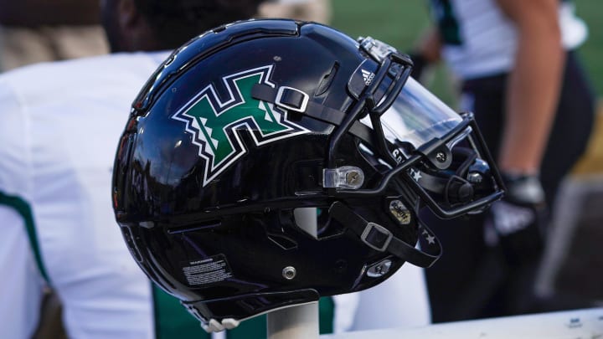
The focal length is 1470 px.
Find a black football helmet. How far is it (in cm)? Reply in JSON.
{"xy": [290, 170], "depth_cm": 146.2}
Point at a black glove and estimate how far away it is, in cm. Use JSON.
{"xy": [520, 218], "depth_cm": 253.4}
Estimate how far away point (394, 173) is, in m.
1.46
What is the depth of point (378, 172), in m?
1.48
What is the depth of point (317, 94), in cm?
146.3
